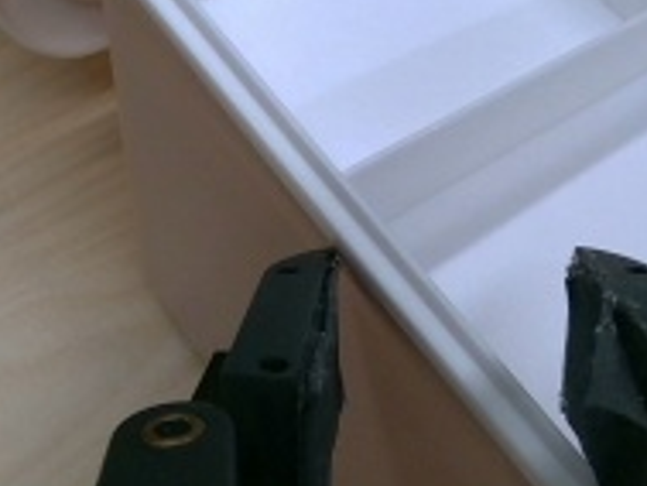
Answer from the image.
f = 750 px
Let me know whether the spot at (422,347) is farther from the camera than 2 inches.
Yes.
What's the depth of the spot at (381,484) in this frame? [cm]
14.2 centimeters.
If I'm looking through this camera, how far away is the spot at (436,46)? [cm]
20.1 centimeters.
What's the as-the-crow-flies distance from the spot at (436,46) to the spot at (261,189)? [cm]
10.7 centimeters.
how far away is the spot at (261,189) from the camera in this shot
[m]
0.113 meters.
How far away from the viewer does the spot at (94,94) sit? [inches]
10.6 inches.
